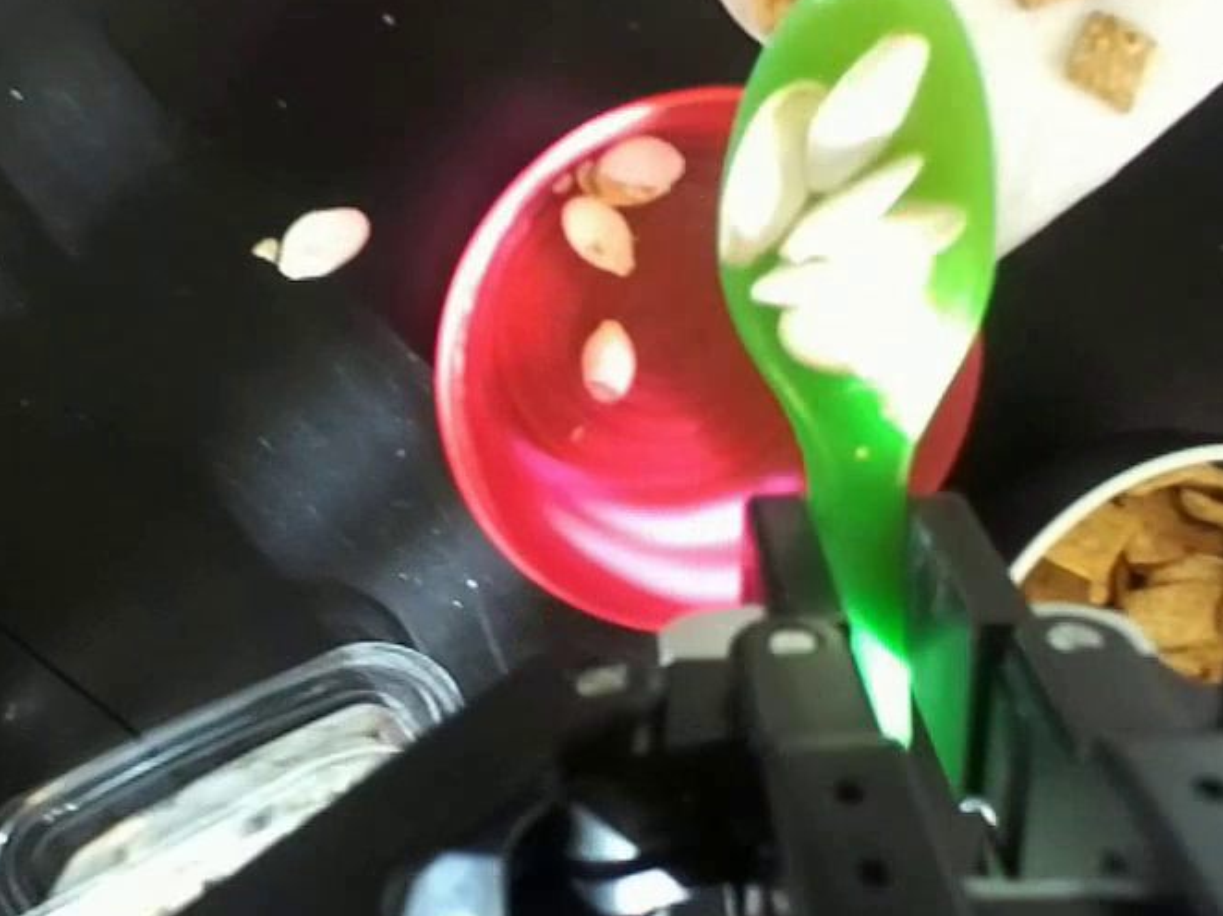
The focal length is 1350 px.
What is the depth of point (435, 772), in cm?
10.7
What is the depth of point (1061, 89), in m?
0.333
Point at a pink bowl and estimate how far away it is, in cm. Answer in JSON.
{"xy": [529, 444], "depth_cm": 32.5}
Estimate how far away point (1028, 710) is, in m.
0.122
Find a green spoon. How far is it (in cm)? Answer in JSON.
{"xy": [858, 462], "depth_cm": 15.8}
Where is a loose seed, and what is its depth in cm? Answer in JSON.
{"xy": [326, 241], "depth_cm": 30.9}
